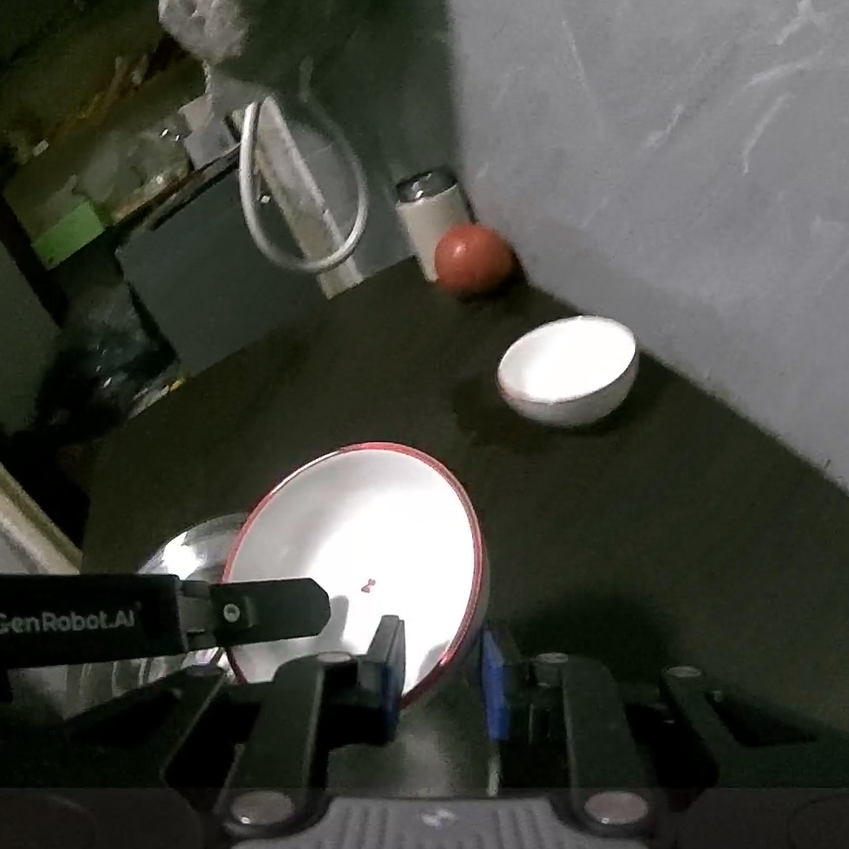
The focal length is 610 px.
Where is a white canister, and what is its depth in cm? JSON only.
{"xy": [431, 199], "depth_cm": 54.0}
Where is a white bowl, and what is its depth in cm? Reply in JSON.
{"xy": [566, 371], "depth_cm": 37.4}
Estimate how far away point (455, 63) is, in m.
0.400
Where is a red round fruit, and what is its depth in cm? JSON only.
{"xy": [471, 258], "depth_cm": 50.4}
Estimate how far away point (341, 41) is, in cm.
46.2
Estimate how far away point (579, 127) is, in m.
0.317
